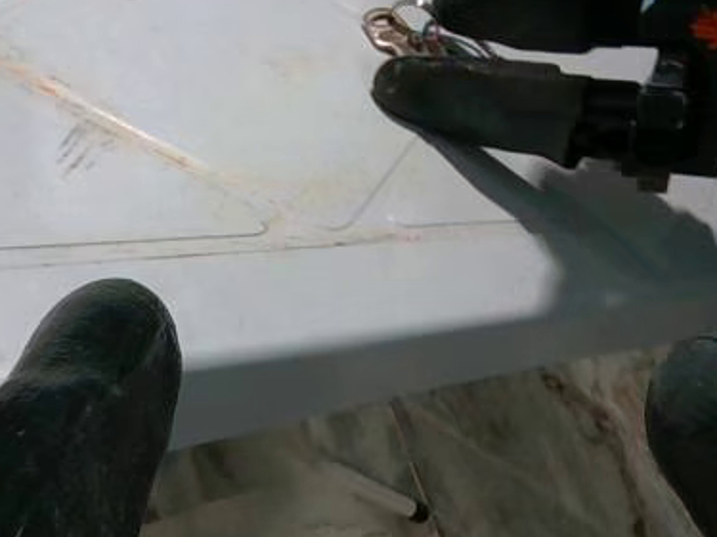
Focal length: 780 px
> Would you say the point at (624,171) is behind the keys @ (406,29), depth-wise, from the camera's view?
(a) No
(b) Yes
a
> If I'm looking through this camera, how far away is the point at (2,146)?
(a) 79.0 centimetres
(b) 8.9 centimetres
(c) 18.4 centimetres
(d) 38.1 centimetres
c
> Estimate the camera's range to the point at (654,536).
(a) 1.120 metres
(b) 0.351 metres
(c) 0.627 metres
a
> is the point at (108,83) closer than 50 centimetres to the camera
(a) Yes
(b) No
a
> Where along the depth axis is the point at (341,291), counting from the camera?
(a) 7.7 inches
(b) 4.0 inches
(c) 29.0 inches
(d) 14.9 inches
a
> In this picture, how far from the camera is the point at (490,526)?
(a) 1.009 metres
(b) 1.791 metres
a
